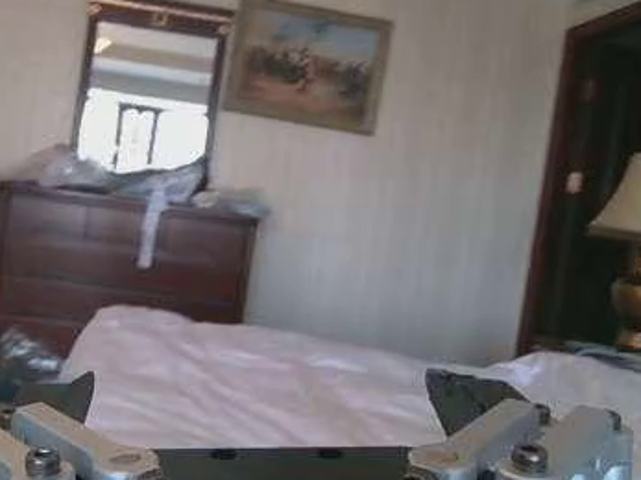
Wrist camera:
How far does the camera sit from the spot at (113, 303)? 3.20 m.
How far does the camera sit from the spot at (218, 204)? 3.34 m.
How far does the camera sit from the spot at (507, 128)? 4.09 m.
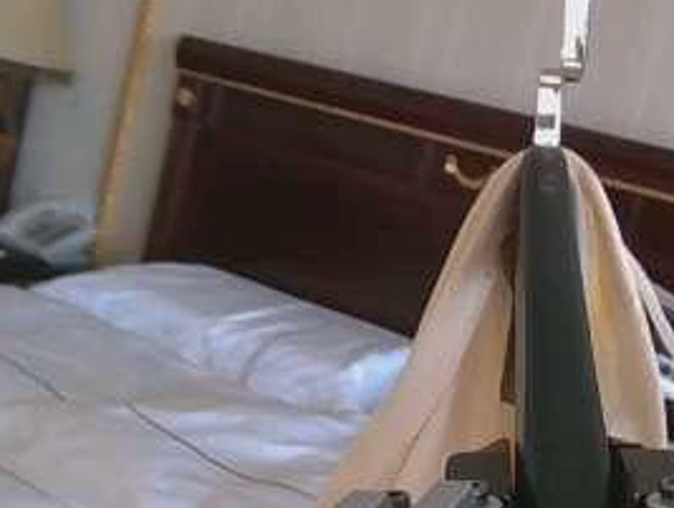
How far does the camera sit from the spot at (478, 21)? 2.14 m.
How far does the camera sit from the spot at (198, 77)? 2.50 m.
How far does the camera sit from the spot at (150, 393)? 1.48 m.
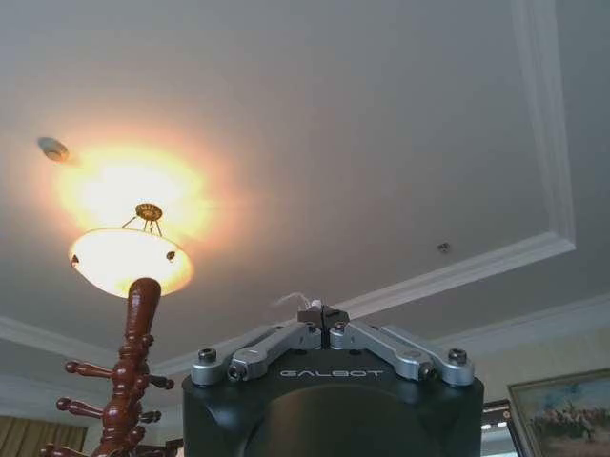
How far does the camera sit from the spot at (178, 276)? 1.88 m.
How far does the camera sit from the spot at (31, 395)? 3.81 m.
How far does the camera sit from the spot at (545, 305)? 3.02 m.
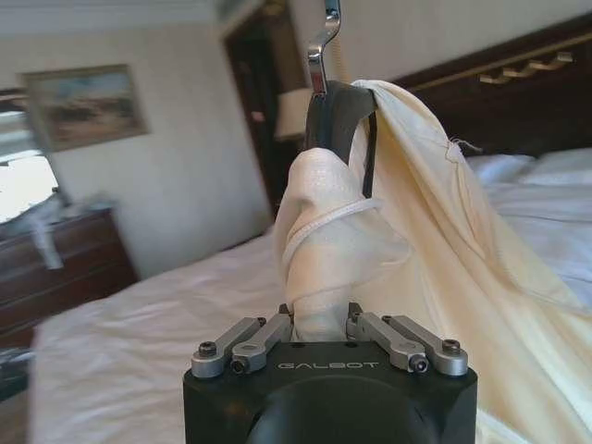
How far does the camera sit from the spot at (254, 88)? 3.71 m.
How far does the camera sit from the spot at (68, 373)? 0.95 m.
How far does the camera sit from the spot at (114, 185)? 3.21 m.
